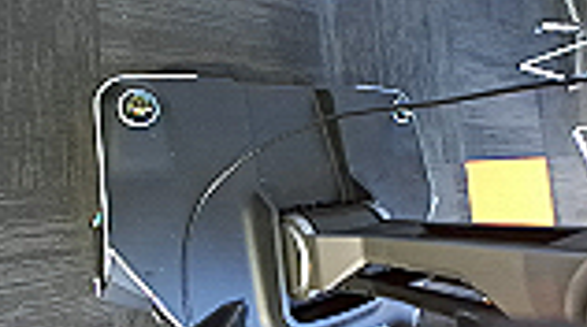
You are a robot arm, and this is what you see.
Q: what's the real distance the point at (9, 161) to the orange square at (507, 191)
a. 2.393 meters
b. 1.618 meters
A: b
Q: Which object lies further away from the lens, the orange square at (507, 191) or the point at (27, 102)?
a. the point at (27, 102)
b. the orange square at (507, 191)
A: b
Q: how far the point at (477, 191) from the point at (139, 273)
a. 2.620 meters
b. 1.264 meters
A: b
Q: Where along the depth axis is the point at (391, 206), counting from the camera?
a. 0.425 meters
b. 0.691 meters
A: b
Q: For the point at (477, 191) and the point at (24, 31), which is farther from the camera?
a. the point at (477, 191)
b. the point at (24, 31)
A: a
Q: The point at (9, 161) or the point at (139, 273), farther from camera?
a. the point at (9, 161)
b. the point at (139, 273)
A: a
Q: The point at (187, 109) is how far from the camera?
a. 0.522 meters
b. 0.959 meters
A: a
